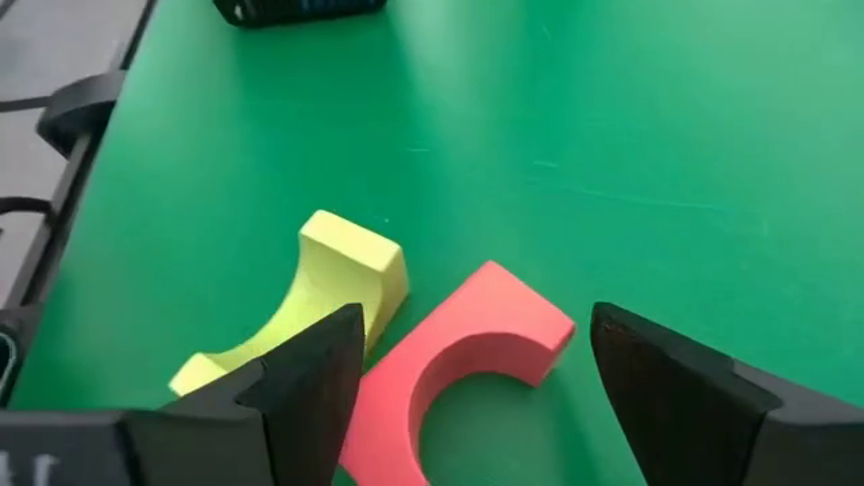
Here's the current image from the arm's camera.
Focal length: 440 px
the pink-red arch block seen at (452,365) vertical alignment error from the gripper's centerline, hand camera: 1.3 centimeters down
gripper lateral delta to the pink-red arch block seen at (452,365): 0.6 centimeters left
